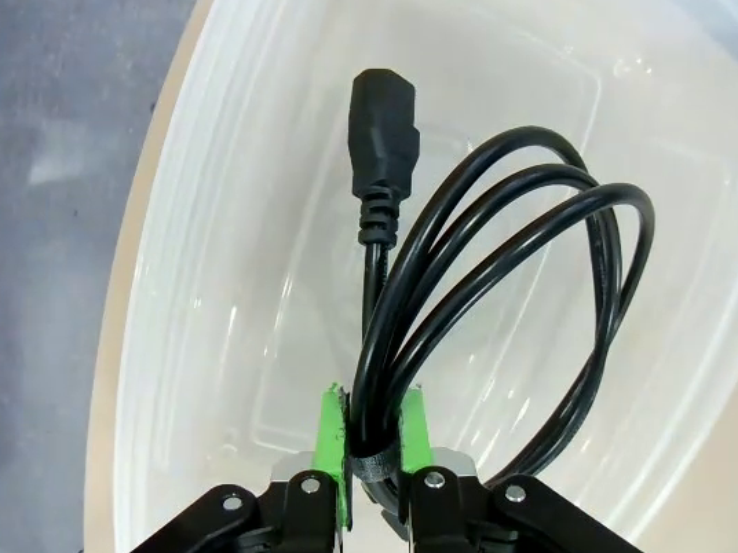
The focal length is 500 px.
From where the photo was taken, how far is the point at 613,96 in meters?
0.23

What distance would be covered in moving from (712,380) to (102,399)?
0.30m

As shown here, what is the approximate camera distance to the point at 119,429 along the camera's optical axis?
12.0 cm

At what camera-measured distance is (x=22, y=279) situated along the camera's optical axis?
3.364 ft

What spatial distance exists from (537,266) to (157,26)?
3.356 feet

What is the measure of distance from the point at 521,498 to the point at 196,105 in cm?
11.3

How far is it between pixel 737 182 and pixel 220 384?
25.9 centimetres

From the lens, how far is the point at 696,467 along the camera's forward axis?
358mm

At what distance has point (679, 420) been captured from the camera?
0.17 meters

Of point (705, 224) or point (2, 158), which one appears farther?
point (2, 158)

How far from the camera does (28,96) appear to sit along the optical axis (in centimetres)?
90.6

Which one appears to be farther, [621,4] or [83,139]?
[83,139]

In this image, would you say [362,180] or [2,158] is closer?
[362,180]

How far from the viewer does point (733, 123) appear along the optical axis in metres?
0.17

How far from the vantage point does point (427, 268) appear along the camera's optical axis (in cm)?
13.6

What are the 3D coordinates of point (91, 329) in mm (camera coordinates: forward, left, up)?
(1097, 684, -125)

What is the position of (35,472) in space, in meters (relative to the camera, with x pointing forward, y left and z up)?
(1.185, 1.011, -0.579)

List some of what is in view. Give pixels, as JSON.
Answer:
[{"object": "coiled plug cable", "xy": [386, 135]}]
